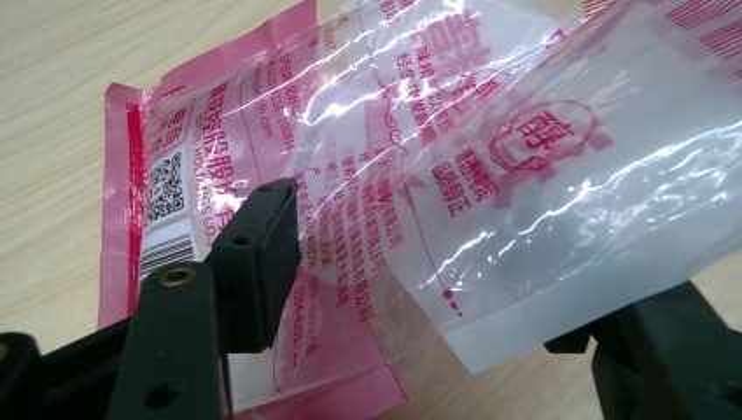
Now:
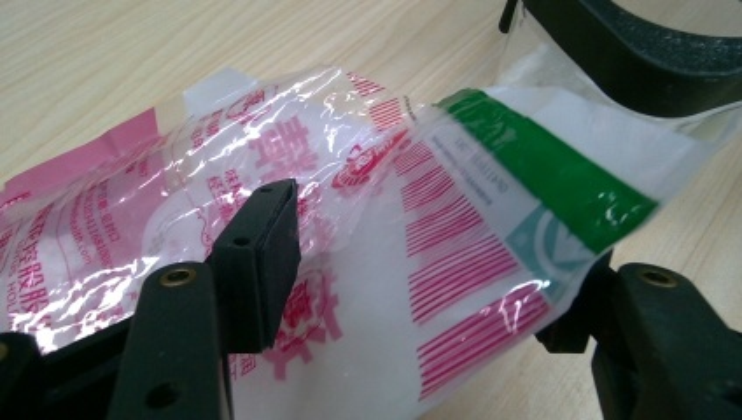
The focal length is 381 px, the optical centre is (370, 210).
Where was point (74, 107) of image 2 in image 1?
[239, 18]
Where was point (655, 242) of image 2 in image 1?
out of view
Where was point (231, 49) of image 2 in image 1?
out of view
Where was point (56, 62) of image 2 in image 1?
out of view
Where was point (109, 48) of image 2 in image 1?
out of view
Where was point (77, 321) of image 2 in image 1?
hidden
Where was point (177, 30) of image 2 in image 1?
out of view
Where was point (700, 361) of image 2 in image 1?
on the gripper
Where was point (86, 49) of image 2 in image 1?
out of view
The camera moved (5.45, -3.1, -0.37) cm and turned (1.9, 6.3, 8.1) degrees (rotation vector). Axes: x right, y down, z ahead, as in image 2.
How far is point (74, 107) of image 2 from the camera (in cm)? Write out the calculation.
Same point in image 1: (239, 18)
Lens distortion: small
With the camera's turn undone = (239, 18) rotated by (-1.9, -6.3, -8.1) degrees = (166, 49)
Parallax in x = 166 - 74 = 92 px
Pixels from centre = 166 - 370 = -204 px
Depth = (focal length * move right - pixels from centre * move ahead) / parallax = (381 * 5.45 - (-204) * (-0.37)) / 92 = (2076.45 - 75.48) / 92 = 2000.97 / 92 = 21.7 cm
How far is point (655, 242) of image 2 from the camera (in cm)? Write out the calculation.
Same point in image 1: out of view, so can't triangulate
Depth: about 15.6 cm
